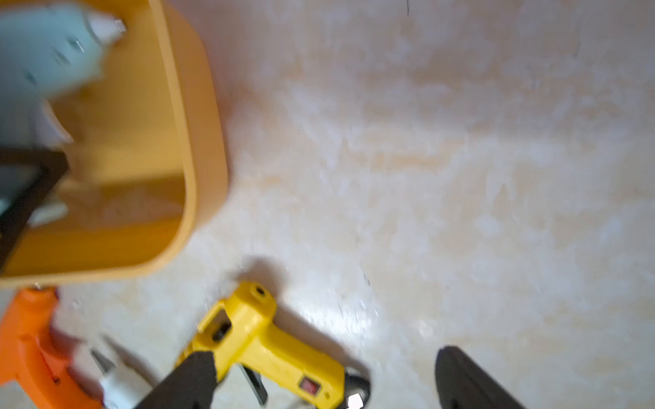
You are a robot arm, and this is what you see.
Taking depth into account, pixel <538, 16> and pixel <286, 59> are 160 millimeters apart.
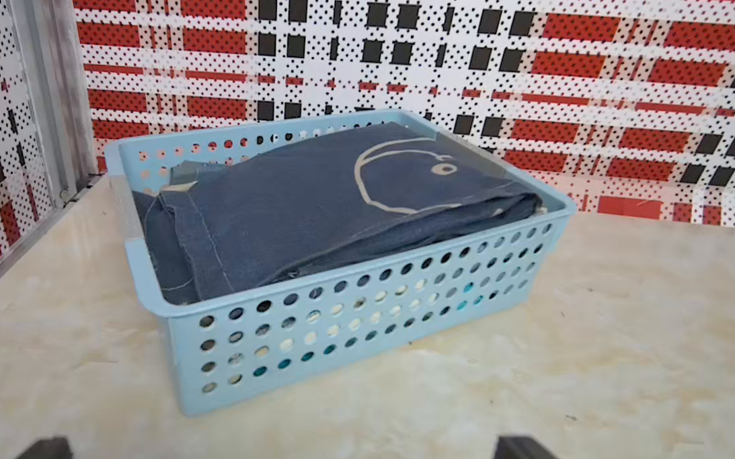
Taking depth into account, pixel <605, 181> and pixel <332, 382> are 421 millimeters apart.
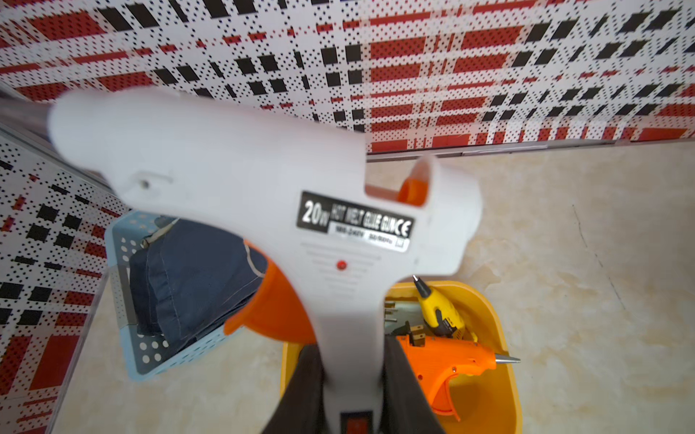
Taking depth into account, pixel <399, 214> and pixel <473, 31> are 336 millimeters apart.
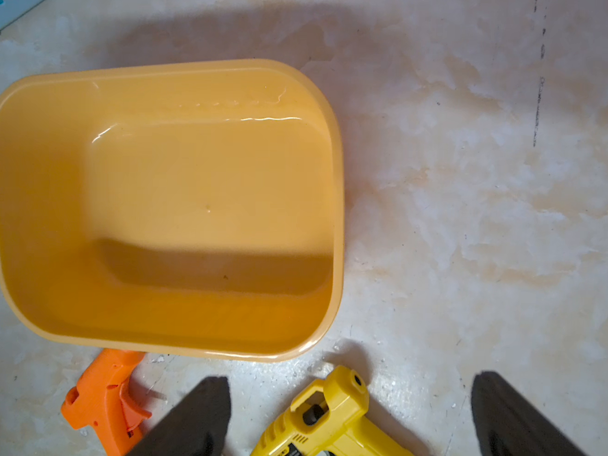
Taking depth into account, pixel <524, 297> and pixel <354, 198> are 141 millimeters apart.
